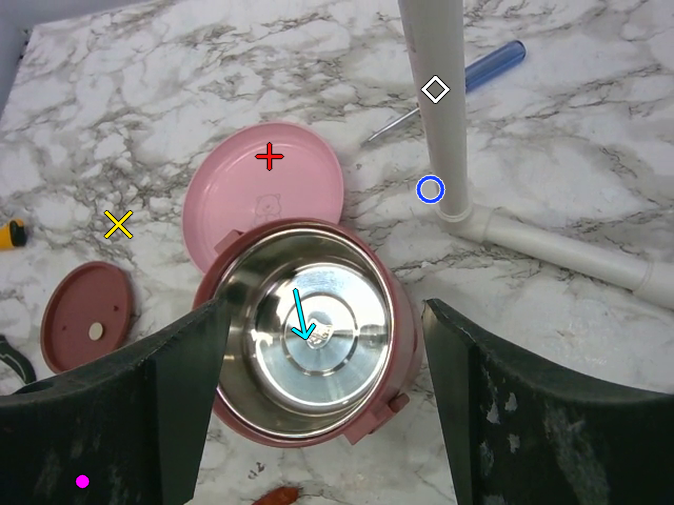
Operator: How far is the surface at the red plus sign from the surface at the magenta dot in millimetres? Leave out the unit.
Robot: 453
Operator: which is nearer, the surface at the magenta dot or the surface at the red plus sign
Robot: surface at the magenta dot
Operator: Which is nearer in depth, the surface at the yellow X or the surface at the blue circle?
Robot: surface at the blue circle
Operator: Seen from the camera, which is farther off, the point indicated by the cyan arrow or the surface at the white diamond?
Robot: point indicated by the cyan arrow
